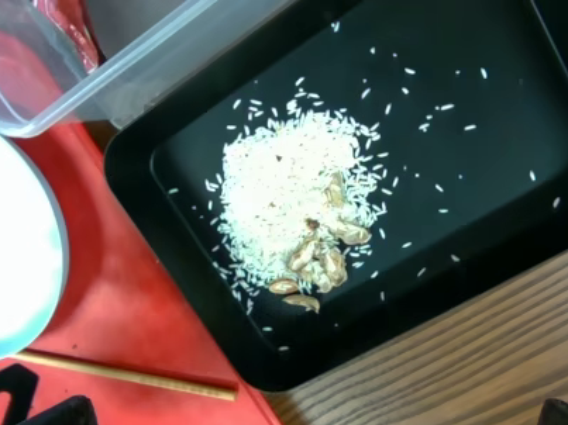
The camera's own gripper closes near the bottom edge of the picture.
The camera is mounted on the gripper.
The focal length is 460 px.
Operator: Measure how far the black tray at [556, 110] sits above or below the gripper's centerline in the wrist view.
A: up by 3.7 cm
B: down by 3.7 cm
Robot: A
Operator: Which way should the end effector shift to line up with the black tray, left or right?
A: left
B: right
Robot: B
Operator: How far is the black tray beyond where the jaws currently end, along the gripper axis?
A: 34.6 cm
B: 58.3 cm
C: 20.5 cm
Robot: C
